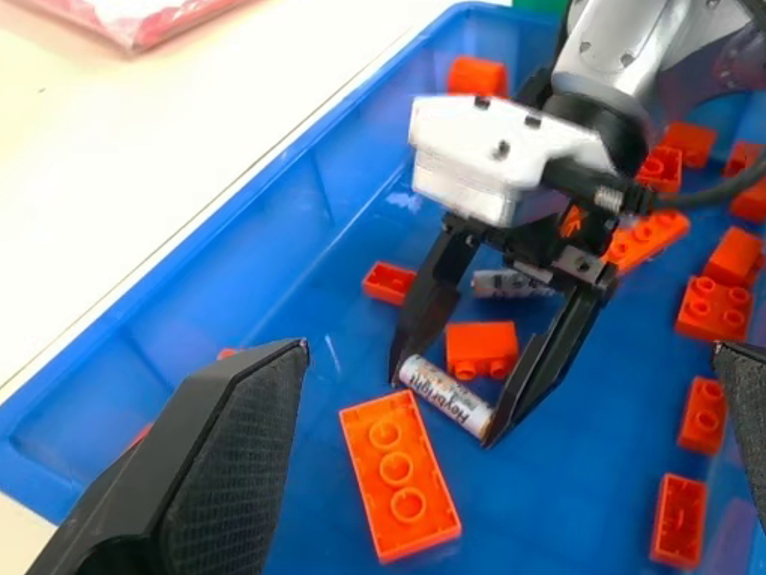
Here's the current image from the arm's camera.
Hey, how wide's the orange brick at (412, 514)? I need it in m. ~0.029 m
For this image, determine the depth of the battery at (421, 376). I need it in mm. ~239 mm
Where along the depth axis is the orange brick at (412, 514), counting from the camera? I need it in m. ~0.203 m
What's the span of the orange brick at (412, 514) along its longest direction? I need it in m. ~0.059 m
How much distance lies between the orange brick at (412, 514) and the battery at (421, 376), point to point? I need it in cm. ~5.7 cm
